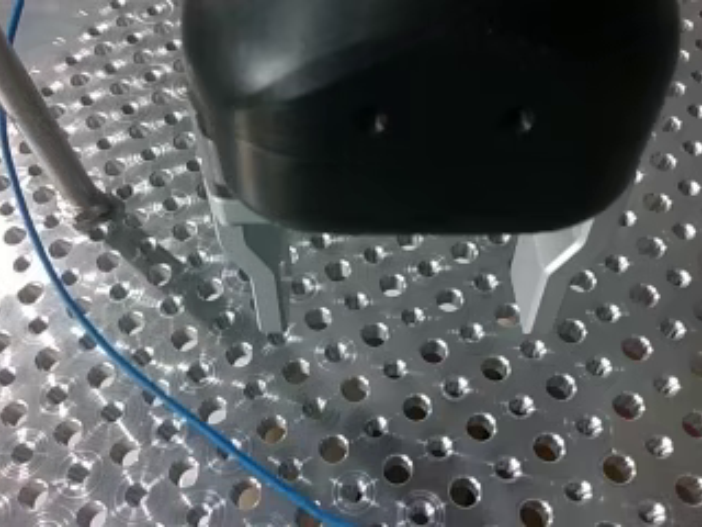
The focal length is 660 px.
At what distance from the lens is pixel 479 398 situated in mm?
205

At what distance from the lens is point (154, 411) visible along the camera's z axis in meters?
0.209

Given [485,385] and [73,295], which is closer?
[485,385]

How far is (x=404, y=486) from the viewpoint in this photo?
0.630 ft

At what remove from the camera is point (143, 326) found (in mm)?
227

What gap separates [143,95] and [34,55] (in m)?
0.062

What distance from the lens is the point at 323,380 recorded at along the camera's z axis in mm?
211

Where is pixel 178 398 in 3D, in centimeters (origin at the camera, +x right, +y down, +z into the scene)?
(-5.5, 4.3, 21.1)

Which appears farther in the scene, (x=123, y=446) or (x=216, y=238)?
(x=216, y=238)

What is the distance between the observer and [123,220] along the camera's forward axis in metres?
0.251

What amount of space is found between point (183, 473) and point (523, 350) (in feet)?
0.371

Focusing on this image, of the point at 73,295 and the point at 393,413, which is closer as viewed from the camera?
the point at 393,413

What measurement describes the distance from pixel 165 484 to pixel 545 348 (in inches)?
4.88

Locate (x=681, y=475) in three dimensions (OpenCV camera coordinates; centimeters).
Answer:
(9.4, 6.0, 18.8)

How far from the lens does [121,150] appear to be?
27.0cm

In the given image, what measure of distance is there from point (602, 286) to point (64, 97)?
0.230m

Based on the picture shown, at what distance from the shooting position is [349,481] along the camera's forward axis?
0.194 m
